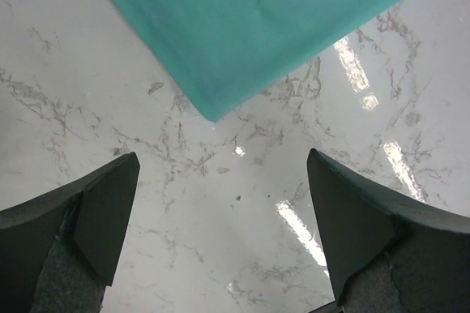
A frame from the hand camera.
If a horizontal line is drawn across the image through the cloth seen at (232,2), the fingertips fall below it.
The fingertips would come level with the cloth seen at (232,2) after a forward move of 12cm.
